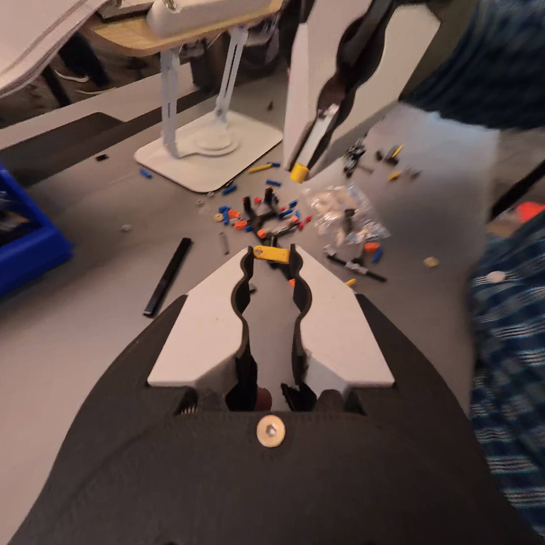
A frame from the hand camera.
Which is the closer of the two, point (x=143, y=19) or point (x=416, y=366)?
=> That's point (x=416, y=366).
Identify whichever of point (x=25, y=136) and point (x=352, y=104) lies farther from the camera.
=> Point (x=25, y=136), I'd say.
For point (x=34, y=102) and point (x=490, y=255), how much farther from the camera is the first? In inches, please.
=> Around 61.5 in deeper.
